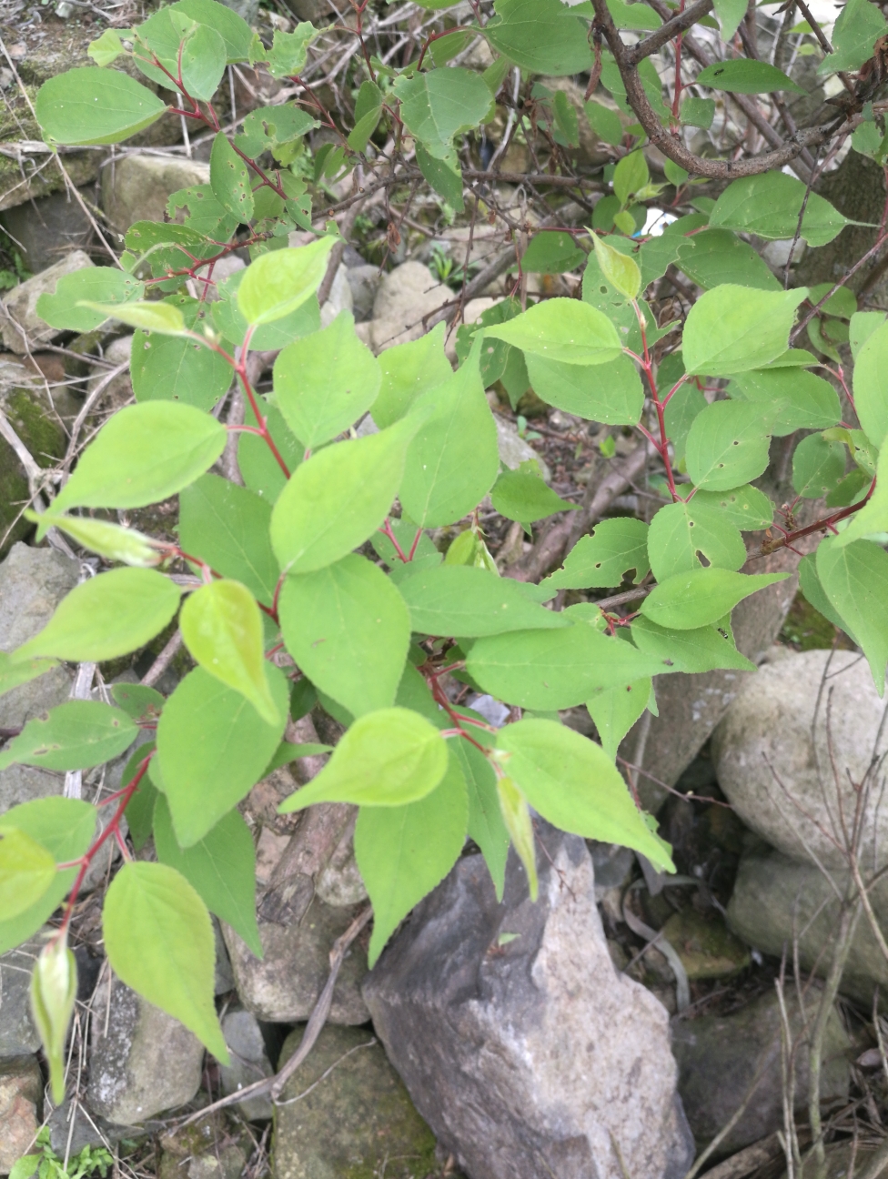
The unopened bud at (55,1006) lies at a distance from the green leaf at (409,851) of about 141 millimeters.
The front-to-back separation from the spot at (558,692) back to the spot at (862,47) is 173 millimeters.
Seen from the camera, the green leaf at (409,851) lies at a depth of 393 millimeters.
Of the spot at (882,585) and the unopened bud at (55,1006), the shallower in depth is the unopened bud at (55,1006).
